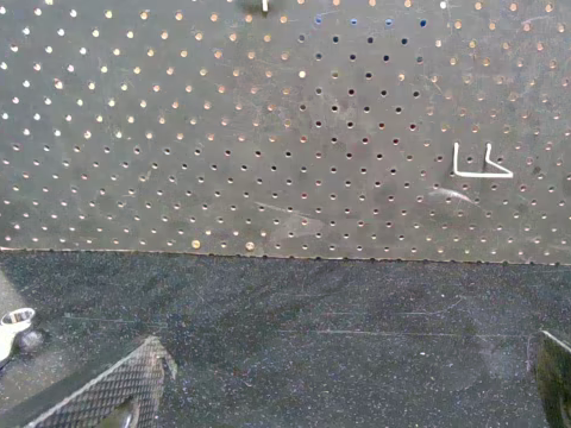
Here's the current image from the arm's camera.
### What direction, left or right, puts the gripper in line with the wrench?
Left.

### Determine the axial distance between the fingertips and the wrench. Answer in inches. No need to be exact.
~6 in.

